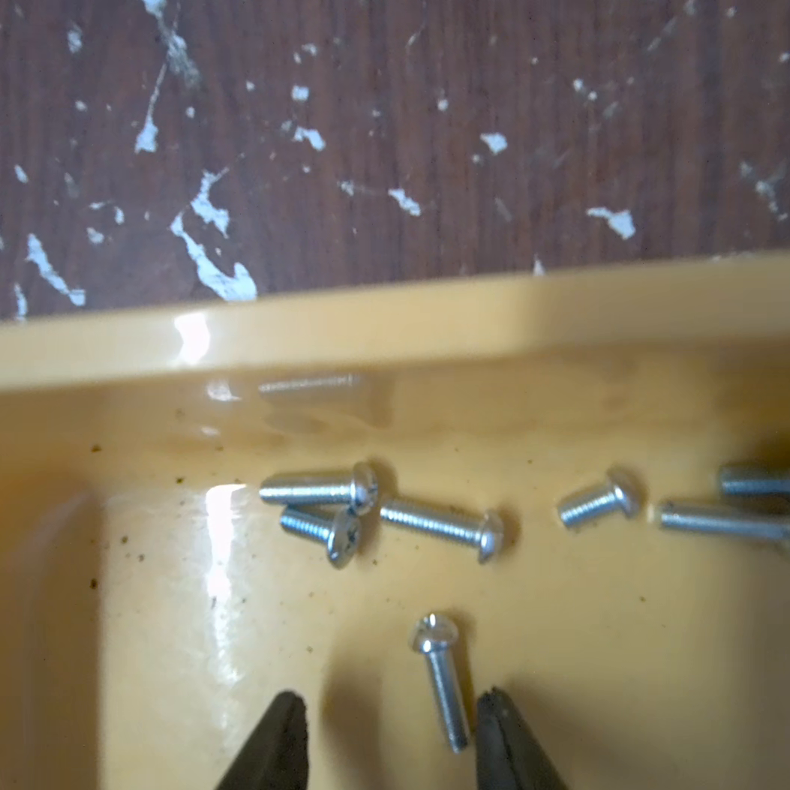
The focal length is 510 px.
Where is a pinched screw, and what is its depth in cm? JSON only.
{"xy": [304, 489], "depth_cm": 10.1}
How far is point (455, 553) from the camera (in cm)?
10.1
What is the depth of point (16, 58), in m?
0.118
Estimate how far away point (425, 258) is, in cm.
10.4
